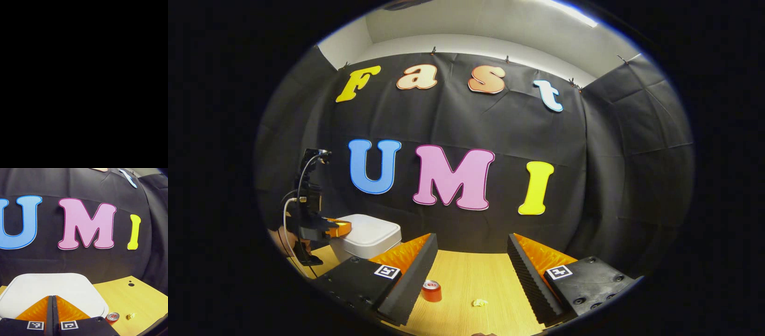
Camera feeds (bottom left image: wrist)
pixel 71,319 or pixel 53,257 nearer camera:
pixel 71,319
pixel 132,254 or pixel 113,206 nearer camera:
pixel 113,206
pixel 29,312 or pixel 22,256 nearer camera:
pixel 29,312
